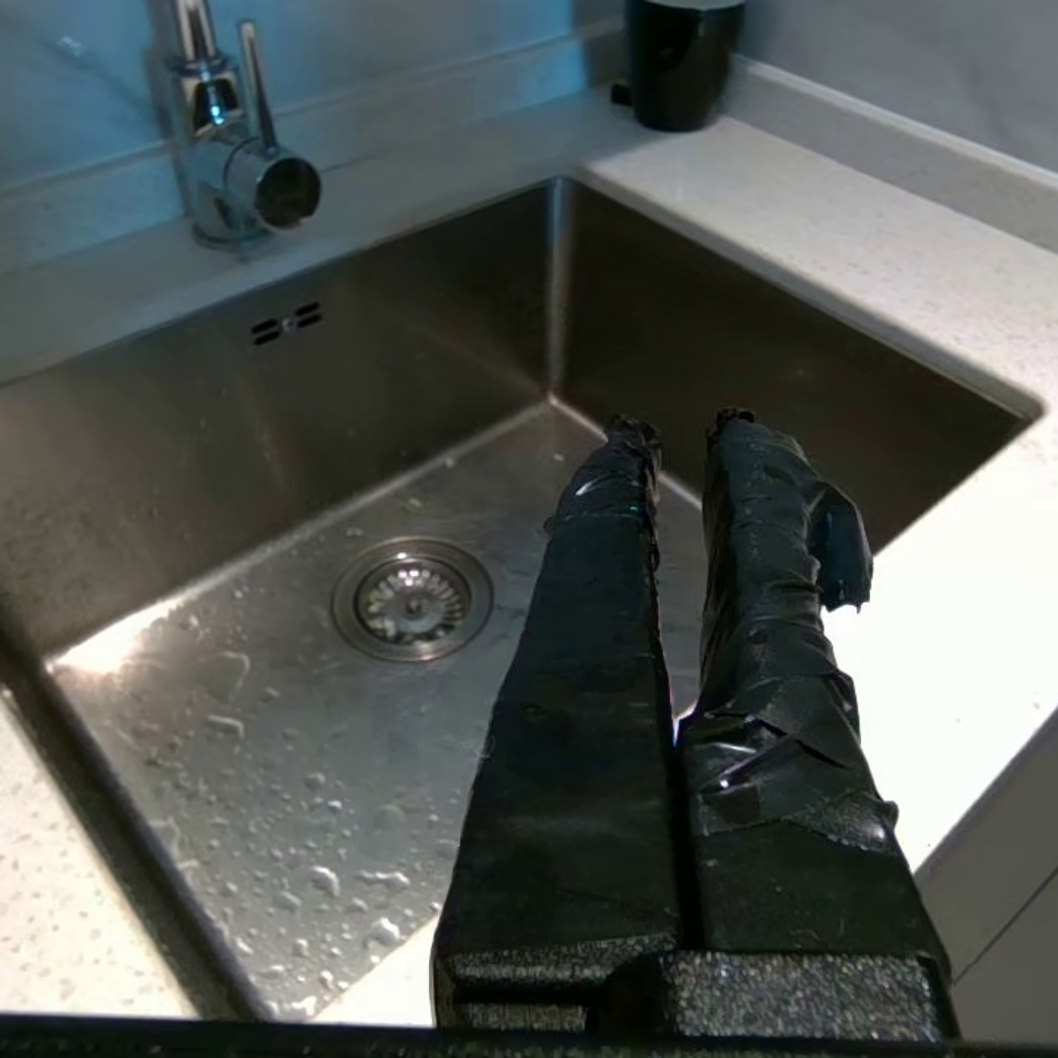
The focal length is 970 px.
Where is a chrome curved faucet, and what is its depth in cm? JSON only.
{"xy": [250, 181], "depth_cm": 53.4}
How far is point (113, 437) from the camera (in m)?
0.575
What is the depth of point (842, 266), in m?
0.619
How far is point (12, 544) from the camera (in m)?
0.561
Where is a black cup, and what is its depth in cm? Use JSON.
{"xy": [701, 46], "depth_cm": 70.6}
